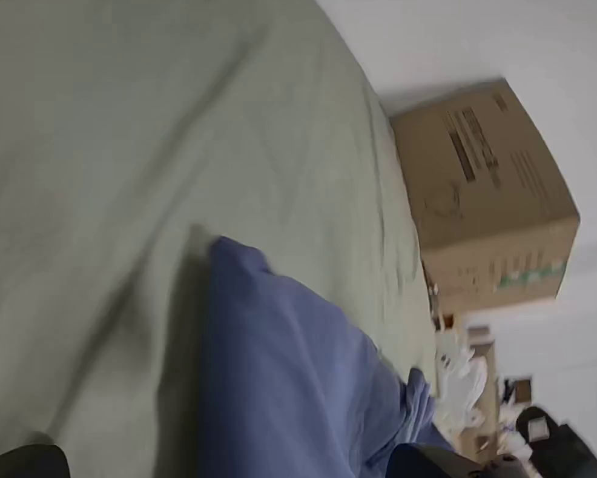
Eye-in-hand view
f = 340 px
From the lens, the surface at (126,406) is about 104 millimeters away.
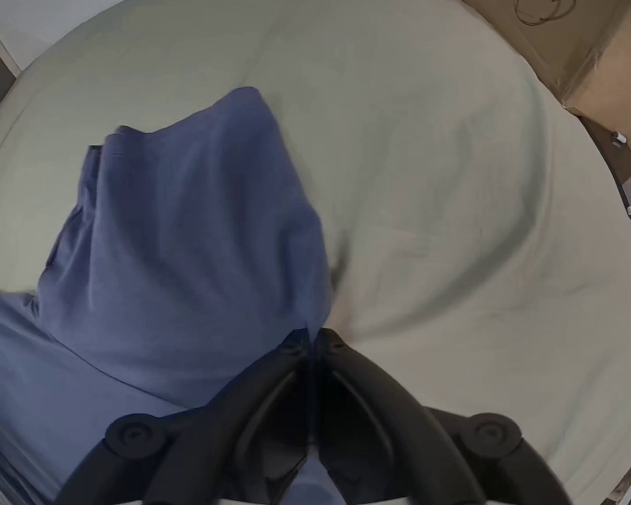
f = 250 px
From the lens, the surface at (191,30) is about 191 millimeters away.
